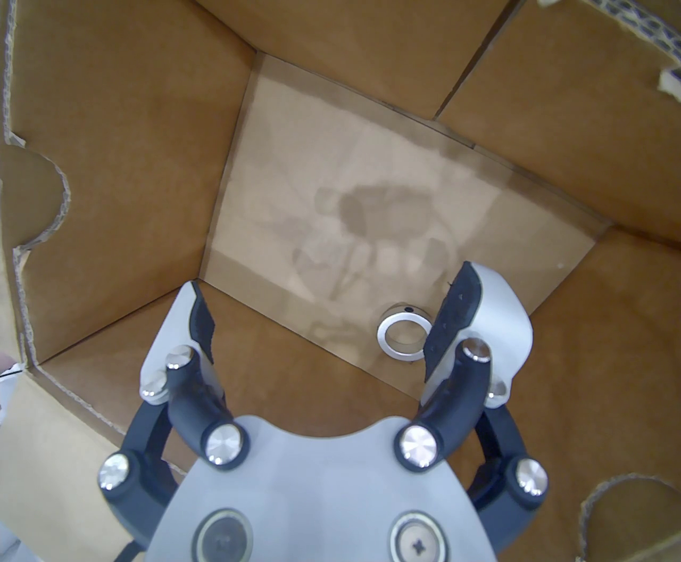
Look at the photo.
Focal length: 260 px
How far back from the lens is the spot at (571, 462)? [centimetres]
11.6 cm.
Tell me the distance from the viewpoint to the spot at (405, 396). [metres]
0.254 m.
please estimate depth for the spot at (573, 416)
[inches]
5.1 in.
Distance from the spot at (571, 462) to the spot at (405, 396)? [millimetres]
149 mm.
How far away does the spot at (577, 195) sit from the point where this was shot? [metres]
0.157 m.
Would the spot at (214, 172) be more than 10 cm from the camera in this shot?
Yes.
